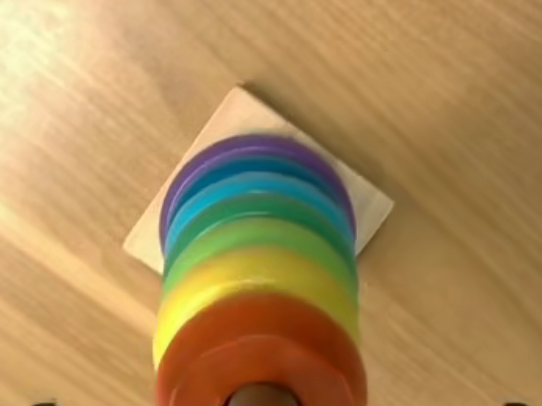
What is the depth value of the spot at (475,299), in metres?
0.285 m
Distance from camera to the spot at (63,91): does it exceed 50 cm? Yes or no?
no
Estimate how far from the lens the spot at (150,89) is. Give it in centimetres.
25.8 cm
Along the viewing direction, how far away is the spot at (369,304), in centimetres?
28.5 cm
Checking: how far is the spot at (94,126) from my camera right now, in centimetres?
26.2 cm
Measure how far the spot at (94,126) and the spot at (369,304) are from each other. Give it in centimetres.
14.9 cm
